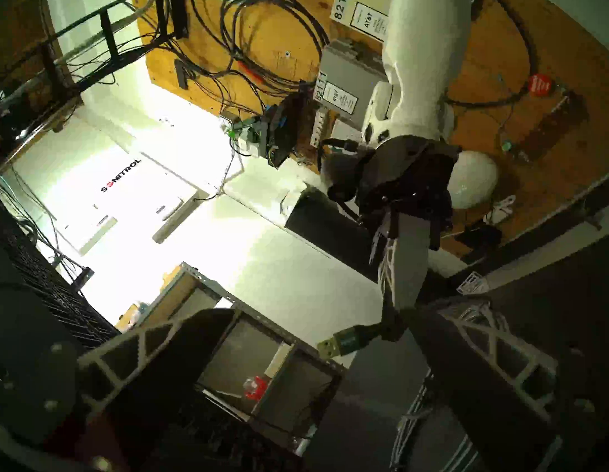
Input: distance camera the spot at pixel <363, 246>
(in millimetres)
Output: 1742 mm.
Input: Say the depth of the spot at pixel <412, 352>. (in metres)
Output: 0.403 m.
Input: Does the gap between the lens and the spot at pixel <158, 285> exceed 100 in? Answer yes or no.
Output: No.
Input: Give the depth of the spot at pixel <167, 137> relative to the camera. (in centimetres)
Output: 216.4 cm.
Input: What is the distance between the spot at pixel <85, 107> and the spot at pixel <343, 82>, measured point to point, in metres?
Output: 2.701 m.
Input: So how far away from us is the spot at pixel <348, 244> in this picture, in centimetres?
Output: 175.2 cm.
